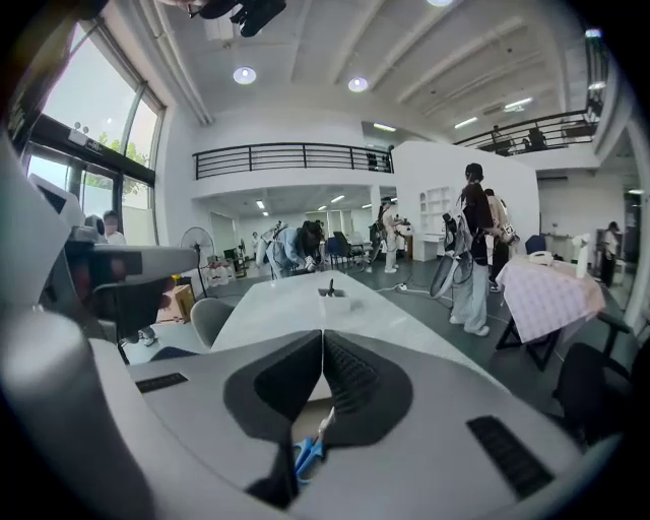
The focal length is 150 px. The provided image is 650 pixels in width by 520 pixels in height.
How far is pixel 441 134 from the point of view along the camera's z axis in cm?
455.7

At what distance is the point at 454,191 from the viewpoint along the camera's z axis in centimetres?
266.0

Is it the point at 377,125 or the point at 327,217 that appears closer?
the point at 377,125

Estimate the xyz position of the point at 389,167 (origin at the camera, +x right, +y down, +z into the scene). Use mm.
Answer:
(2156, -3055, 4553)

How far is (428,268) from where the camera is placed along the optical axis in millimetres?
2959

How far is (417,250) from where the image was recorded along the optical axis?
3.57 metres

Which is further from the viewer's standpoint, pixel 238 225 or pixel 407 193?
pixel 238 225

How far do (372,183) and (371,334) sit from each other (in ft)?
15.45

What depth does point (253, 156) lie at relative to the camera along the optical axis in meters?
3.37

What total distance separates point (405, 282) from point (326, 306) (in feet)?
7.96

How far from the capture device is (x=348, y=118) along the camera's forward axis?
3790mm

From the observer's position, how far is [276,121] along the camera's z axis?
330.1 cm

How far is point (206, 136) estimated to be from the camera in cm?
283.3

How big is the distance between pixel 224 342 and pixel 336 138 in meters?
5.15

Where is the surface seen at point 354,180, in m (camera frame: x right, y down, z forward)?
(0.828, -2.206, 4.101)

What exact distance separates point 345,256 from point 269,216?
4.62 metres

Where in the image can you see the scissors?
(308, 451)

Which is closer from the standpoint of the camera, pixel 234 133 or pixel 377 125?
pixel 234 133
